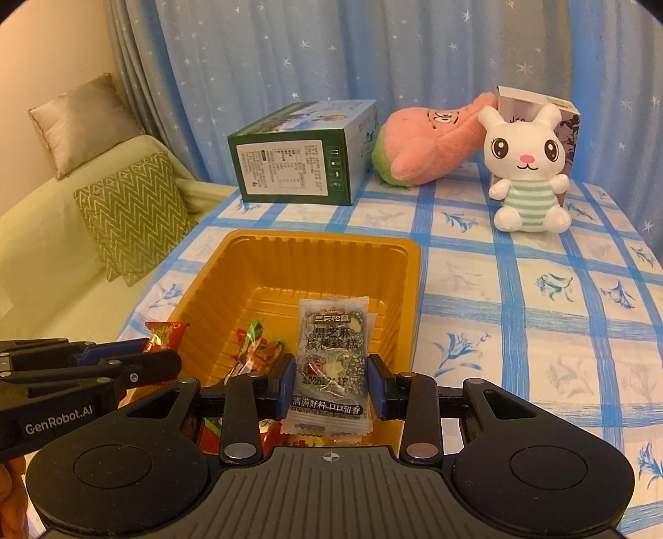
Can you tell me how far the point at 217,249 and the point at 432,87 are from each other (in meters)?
0.623

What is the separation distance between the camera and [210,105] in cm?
96.3

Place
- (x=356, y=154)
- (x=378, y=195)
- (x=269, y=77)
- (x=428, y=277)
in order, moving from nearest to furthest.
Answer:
(x=428, y=277) < (x=356, y=154) < (x=378, y=195) < (x=269, y=77)

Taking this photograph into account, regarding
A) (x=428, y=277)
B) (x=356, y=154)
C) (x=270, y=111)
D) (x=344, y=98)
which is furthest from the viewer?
(x=270, y=111)

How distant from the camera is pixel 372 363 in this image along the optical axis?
125 millimetres

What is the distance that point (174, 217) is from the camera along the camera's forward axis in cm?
104.9

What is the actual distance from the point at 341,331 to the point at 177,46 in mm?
1268

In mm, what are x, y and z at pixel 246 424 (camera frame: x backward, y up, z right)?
(-67, -33, -20)

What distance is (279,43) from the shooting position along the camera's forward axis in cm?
64.9

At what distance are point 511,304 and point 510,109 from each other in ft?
0.956

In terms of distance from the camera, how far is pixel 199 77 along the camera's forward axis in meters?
0.885

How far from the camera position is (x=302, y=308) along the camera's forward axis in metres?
0.164

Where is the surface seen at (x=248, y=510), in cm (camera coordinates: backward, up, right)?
(-4.1, -3.7, -1.4)

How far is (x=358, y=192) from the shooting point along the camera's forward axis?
50.5 cm

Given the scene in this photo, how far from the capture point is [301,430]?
0.125 meters

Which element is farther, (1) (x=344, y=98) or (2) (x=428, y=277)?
(1) (x=344, y=98)

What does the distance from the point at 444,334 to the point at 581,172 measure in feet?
1.937

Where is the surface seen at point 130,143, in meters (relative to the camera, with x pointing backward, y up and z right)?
(-0.996, 0.599, -0.832)

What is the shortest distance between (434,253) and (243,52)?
0.878 m

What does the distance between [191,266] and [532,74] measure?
0.702 meters

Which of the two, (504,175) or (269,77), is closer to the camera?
(504,175)

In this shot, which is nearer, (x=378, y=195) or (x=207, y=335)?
(x=207, y=335)

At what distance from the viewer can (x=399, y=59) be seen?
1.836ft
